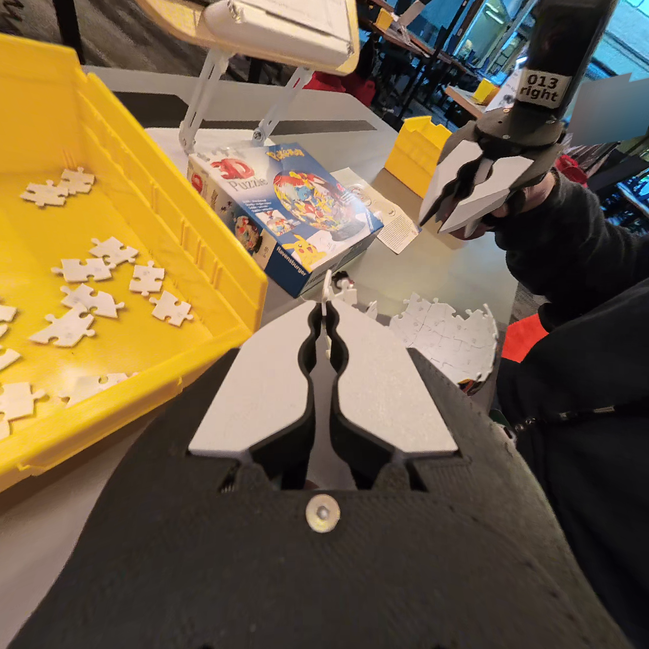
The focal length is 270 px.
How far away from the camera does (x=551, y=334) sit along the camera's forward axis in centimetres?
38.7

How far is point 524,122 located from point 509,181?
0.075 meters

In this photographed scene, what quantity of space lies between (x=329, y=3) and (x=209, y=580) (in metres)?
0.527

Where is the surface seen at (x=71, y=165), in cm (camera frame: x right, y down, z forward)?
(-26.3, -16.5, 28.2)

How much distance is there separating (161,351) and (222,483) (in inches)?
8.09

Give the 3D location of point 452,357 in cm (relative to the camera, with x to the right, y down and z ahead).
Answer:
(14.3, 3.7, 30.6)

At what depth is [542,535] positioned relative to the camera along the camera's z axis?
0.049 meters

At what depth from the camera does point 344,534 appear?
1.82 inches

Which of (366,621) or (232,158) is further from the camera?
(232,158)

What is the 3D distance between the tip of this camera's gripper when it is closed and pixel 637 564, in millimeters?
322

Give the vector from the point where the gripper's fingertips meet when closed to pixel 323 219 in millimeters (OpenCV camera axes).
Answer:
(-1, -125, 207)

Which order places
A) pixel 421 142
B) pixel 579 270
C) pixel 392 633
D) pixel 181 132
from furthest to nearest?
1. pixel 421 142
2. pixel 579 270
3. pixel 181 132
4. pixel 392 633

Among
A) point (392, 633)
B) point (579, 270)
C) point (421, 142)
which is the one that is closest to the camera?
point (392, 633)

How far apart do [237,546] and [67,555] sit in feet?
0.631

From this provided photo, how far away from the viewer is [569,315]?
1.438 ft

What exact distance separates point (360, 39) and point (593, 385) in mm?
5303

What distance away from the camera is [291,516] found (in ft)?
0.159

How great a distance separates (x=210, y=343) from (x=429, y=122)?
2.784ft

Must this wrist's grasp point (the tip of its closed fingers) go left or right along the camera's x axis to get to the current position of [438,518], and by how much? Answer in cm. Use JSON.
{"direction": "right", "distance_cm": 2.0}

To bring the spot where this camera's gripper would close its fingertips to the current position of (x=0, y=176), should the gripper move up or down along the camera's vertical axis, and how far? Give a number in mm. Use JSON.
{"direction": "up", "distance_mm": 126}

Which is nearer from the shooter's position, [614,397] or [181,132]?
[614,397]

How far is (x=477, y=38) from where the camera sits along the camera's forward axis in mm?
4468

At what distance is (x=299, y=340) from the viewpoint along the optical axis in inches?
3.86

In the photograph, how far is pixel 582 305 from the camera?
416 millimetres

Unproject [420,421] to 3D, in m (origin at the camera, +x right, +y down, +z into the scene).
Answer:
(0.025, 0.025, 0.069)

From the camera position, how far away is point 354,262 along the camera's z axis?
1.353ft
